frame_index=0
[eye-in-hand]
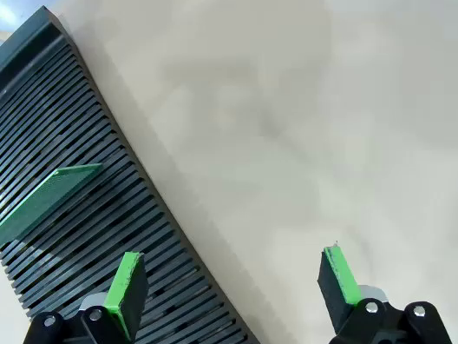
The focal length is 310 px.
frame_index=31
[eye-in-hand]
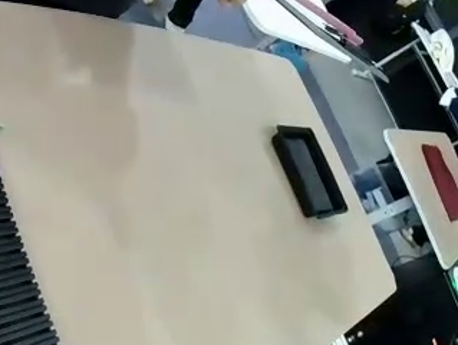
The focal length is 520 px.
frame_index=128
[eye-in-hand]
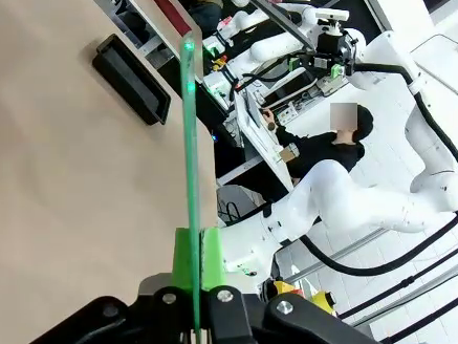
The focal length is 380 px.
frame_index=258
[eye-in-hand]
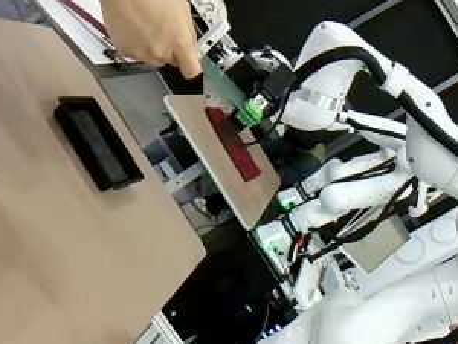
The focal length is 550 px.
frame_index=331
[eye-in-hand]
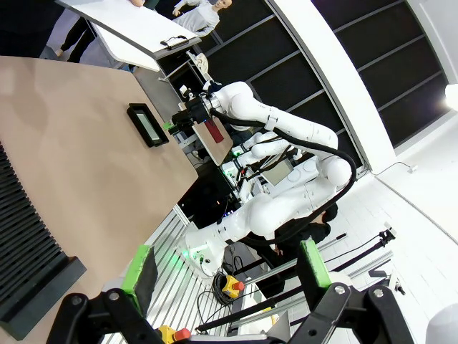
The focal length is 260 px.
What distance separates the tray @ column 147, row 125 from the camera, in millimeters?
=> 942
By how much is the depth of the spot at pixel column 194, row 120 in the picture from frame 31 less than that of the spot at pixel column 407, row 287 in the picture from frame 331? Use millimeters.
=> 1209
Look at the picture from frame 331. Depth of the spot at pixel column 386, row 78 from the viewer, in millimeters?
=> 4069
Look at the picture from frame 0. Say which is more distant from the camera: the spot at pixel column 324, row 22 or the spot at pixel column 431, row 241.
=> spot at pixel column 324, row 22
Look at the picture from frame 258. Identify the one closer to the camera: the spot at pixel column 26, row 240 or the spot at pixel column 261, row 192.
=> spot at pixel column 26, row 240
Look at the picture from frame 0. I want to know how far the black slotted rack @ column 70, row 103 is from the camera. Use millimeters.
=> 250
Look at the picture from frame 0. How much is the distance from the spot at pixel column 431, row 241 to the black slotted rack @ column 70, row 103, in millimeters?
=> 335
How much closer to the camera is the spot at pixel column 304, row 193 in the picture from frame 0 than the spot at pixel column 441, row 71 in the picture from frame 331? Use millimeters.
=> 3514
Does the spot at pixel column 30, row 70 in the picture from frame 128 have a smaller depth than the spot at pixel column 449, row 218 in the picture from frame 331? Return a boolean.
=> True
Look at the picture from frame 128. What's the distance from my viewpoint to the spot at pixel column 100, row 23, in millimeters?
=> 750
